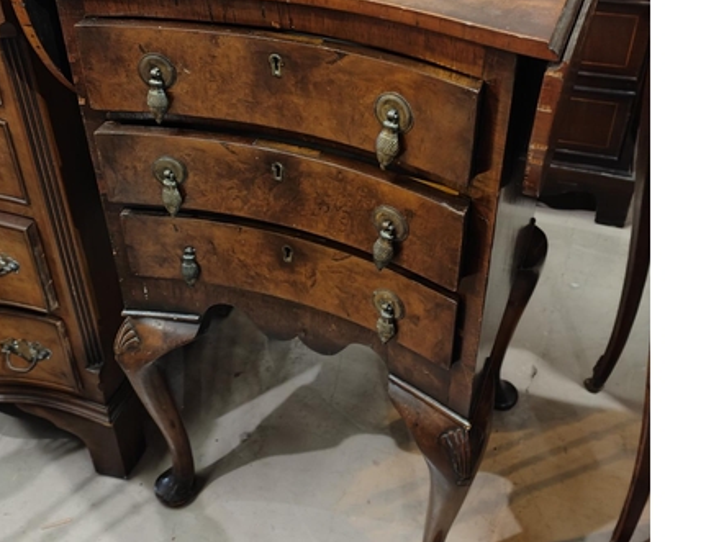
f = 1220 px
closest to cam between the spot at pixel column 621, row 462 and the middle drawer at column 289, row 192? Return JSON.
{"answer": "middle drawer at column 289, row 192"}
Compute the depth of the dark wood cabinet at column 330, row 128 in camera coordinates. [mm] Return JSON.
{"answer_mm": 1100}
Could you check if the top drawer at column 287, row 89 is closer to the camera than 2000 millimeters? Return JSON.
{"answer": true}
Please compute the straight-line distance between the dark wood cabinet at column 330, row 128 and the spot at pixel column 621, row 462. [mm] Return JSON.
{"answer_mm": 729}
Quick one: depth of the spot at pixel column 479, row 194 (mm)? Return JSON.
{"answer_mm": 1072}
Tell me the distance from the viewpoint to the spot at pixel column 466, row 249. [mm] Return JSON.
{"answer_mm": 1103}
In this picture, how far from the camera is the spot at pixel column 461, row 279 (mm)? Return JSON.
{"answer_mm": 1125}
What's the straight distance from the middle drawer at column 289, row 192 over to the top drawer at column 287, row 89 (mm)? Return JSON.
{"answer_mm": 110}
